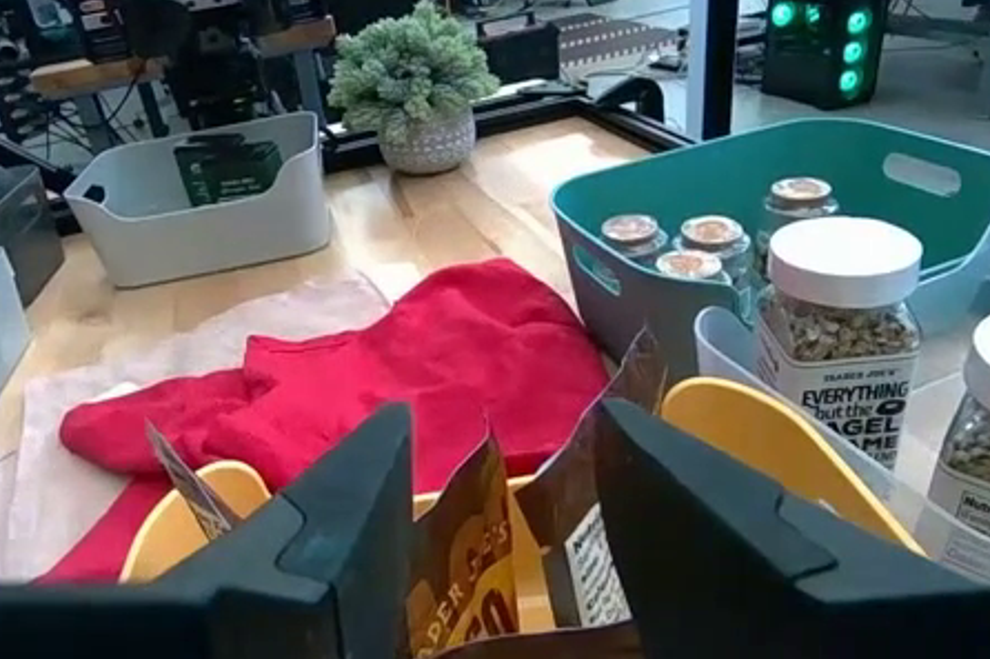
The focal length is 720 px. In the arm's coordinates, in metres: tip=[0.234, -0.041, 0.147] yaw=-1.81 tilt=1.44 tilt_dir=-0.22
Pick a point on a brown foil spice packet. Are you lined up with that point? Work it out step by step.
Brown foil spice packet: at (558, 504)
Where the gripper would land if lowered straight down: (520, 629)
Gap right in the image ≈ 0.011 m
Gap up in the image ≈ 0.026 m
Image right, in the arm's axes = (cos(yaw), sin(yaw)) = (cos(-1.81), sin(-1.81)) = (-0.237, -0.972)
Image up, in the arm's axes = (-sin(yaw), cos(yaw)) = (0.972, -0.237)
Move = gap right × image right + gap up × image up = 0.011 × (-0.237, -0.972) + 0.026 × (0.972, -0.237) = (0.023, -0.017) m
Target = tip + move = (0.234, -0.041) + (0.023, -0.017) = (0.257, -0.058) m
Distance to move = √(0.023² + (-0.017)²) = 0.029 m
Lined up (within 0.02 m)? 0.029 ≥ 0.02, so no
